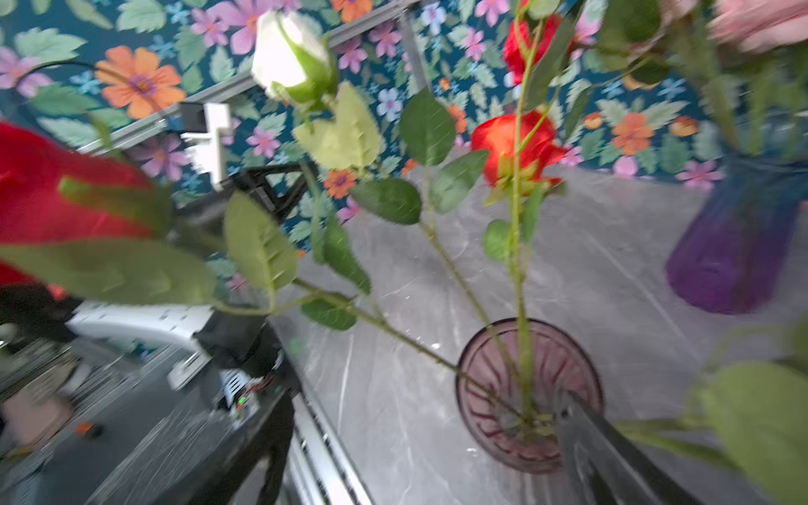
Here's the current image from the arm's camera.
What's the remaining forward stroke to the red rose at 492,135?

17.3 cm forward.

Looking at the image, does the mauve vase at 562,365 sit to the right of the end effector? Return a boolean.

True

From the camera, how far is the purple vase at 725,261?

It's roughly 33.7 cm from the lens.

How far do I shift left or right to line up with the purple vase at 725,261?

Approximately 36.4 cm right.

The red rose at 492,135 left of the gripper? Return a boolean.

False

Vertical offset of the red rose at 492,135 w.r.t. gripper axis, end-effector frame.

That's 5.8 cm up, gripper frame.

